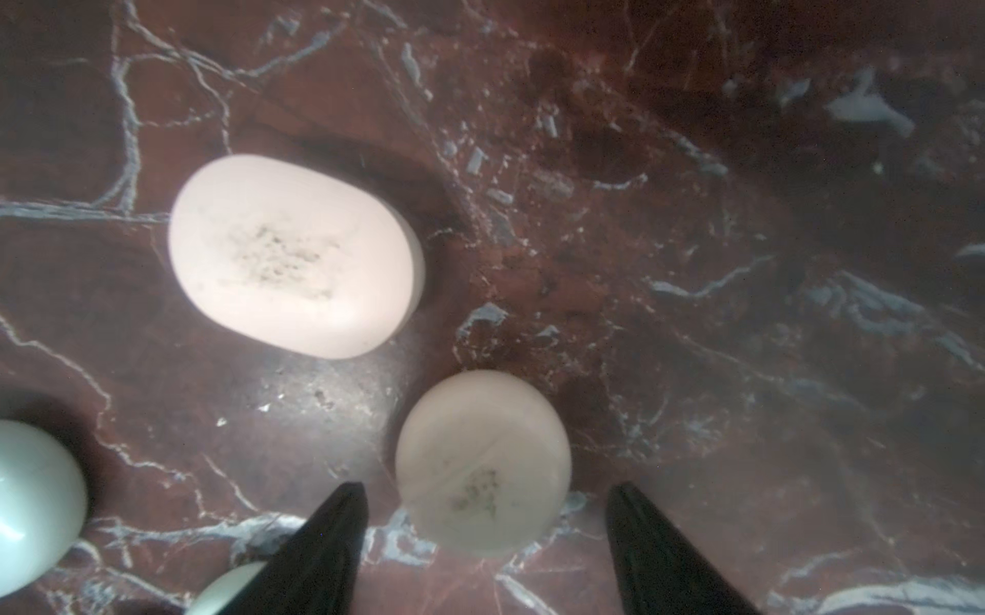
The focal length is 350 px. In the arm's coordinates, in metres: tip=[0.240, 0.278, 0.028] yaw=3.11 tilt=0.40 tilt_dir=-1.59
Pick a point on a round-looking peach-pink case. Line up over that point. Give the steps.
Round-looking peach-pink case: at (482, 463)
Where the gripper would land: (486, 499)
Gap right in the image ≈ -0.001 m
Gap up in the image ≈ 0.012 m
Image right, in the arm's axes = (cos(yaw), sin(yaw)) = (cos(3.11), sin(3.11)) = (-1.000, 0.032)
Image up, in the arm's axes = (-sin(yaw), cos(yaw)) = (-0.032, -1.000)
Move = gap right × image right + gap up × image up = -0.001 × (-1.000, 0.032) + 0.012 × (-0.032, -1.000) = (0.001, -0.012) m
New position = tip + move = (0.240, 0.278) + (0.001, -0.012) = (0.241, 0.266) m
Length of the move = √(0.001² + (-0.012)²) = 0.012 m
Lined up to begin with (within 0.02 m)? 0.012 < 0.02, so yes
